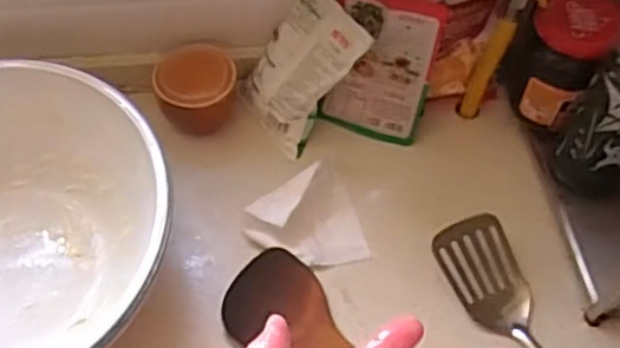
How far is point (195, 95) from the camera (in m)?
0.748
